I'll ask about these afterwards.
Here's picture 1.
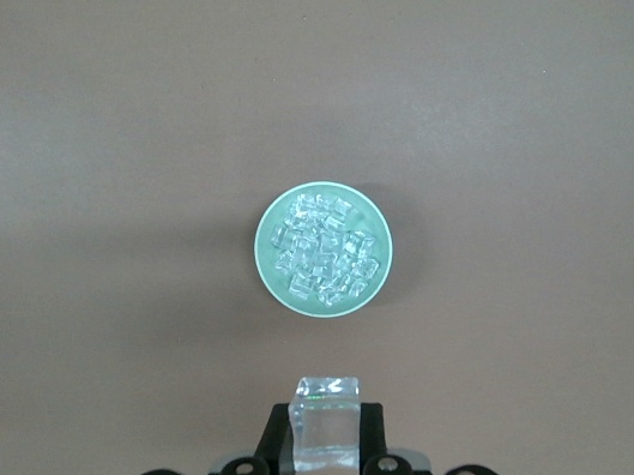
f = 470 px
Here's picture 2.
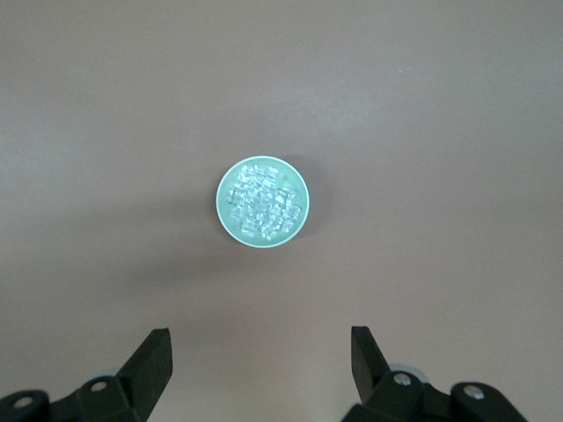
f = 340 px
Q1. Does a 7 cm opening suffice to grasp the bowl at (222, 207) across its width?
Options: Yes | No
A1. No

